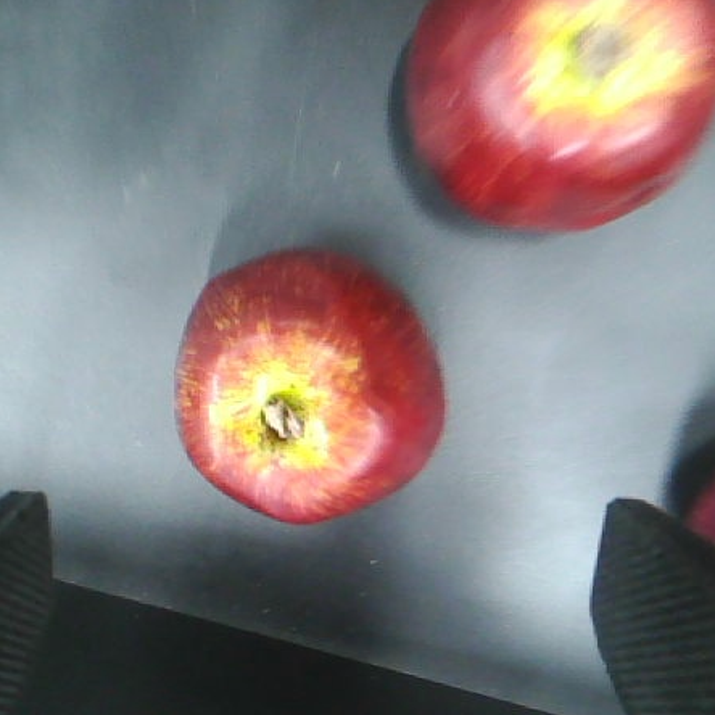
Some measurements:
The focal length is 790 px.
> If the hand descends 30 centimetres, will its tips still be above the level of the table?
no
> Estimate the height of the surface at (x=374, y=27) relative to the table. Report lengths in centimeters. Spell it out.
zero centimetres
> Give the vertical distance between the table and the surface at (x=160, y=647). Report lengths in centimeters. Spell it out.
two centimetres
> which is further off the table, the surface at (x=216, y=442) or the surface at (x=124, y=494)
the surface at (x=216, y=442)
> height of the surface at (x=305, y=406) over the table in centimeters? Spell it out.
eight centimetres
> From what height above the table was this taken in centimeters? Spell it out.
twenty-five centimetres
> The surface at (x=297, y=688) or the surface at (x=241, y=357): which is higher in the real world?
the surface at (x=241, y=357)
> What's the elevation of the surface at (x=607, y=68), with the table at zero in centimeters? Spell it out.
seven centimetres
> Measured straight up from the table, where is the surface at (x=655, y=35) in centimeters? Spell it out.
eight centimetres
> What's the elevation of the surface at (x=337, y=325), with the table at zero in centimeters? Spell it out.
seven centimetres
